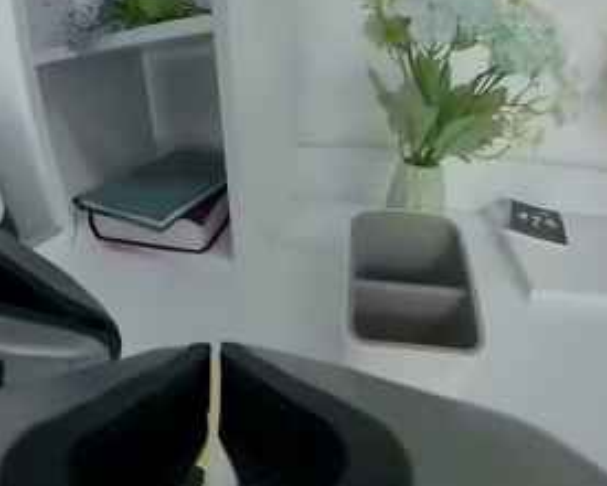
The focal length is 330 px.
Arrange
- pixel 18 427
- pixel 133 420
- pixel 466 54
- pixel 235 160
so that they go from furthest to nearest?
1. pixel 466 54
2. pixel 235 160
3. pixel 133 420
4. pixel 18 427

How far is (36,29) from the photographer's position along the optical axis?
0.264 meters

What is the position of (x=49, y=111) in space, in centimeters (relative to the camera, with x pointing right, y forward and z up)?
(-31.6, 31.7, 16.0)

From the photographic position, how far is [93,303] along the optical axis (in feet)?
0.361

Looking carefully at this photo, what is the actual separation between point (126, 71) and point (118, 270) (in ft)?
1.108

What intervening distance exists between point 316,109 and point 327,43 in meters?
0.100

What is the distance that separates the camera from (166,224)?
311 millimetres

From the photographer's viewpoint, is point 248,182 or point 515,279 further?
point 515,279

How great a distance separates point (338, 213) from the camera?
0.495 metres

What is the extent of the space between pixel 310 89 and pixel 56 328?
470 millimetres

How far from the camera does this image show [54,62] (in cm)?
30.0

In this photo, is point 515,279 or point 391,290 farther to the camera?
point 515,279

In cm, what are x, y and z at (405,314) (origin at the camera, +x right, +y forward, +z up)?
(7.8, 26.1, -5.5)

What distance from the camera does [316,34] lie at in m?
0.428

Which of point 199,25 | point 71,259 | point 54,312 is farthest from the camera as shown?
point 71,259

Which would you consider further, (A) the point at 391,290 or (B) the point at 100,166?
(B) the point at 100,166

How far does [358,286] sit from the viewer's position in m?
0.250

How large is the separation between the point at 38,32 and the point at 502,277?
61.8 cm

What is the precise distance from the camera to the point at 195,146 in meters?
0.554

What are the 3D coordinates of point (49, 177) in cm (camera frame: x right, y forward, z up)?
(-34.1, 35.9, 8.0)

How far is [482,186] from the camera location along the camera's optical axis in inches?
19.04

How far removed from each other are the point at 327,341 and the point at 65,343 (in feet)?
0.752

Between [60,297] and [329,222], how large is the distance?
15.57 inches
